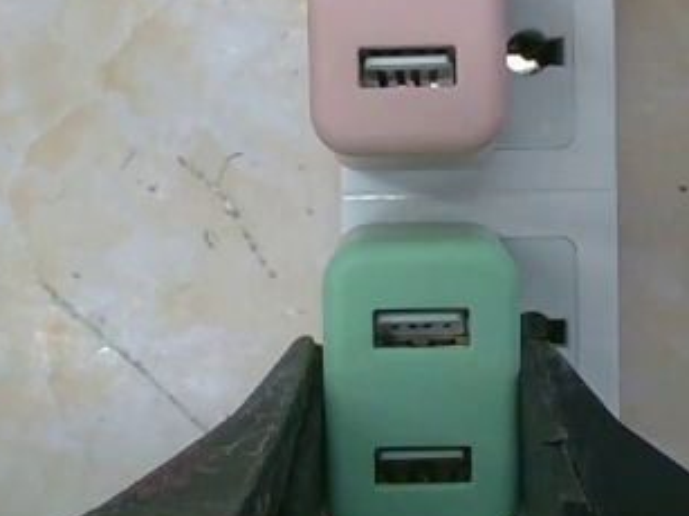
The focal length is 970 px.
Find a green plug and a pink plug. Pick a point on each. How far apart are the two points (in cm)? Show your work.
Green plug: pixel (420, 384), depth ~ 12.4 cm
Pink plug: pixel (407, 1), depth ~ 12.3 cm
Difference in the image plane ~ 4.9 cm
Depth difference = 12.4 - 12.3 = 0.1 cm
Distance = sqrt(difference in the image plane**2 + depth difference**2) = sqrt(4.9**2 + 0.1**2) = 4.9 cm
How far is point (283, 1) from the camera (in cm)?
20.3
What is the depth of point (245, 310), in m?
0.207
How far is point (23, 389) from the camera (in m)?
0.208
